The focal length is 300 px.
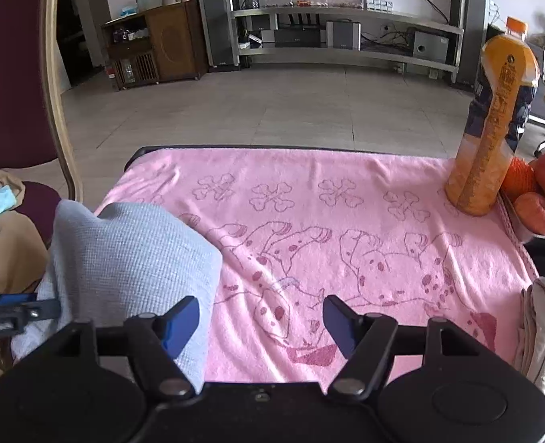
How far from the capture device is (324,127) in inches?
52.64

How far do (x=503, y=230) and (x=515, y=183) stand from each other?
7.6 cm

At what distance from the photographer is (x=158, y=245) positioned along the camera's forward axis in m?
0.242

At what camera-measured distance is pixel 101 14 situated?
6.637 feet

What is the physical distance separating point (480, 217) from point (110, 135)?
69.38 inches

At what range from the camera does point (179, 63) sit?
189.8 cm

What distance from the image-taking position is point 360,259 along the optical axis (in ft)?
1.135

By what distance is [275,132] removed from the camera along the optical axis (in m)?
1.321

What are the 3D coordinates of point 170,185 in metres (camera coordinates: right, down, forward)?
(-0.168, -0.060, 0.470)

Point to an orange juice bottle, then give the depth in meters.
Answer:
(493, 126), 0.281 meters

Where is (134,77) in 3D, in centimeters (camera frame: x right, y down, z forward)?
(-110.0, -117.5, 201.9)

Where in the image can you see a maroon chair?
(13,86)

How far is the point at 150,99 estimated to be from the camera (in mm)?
1804

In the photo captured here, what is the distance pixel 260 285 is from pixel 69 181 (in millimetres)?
402

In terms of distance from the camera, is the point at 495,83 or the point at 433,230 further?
the point at 433,230

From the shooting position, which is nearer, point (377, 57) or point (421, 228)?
point (421, 228)

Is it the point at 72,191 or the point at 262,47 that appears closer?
the point at 72,191

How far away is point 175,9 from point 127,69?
0.668 m

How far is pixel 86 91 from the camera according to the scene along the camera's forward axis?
235.0cm
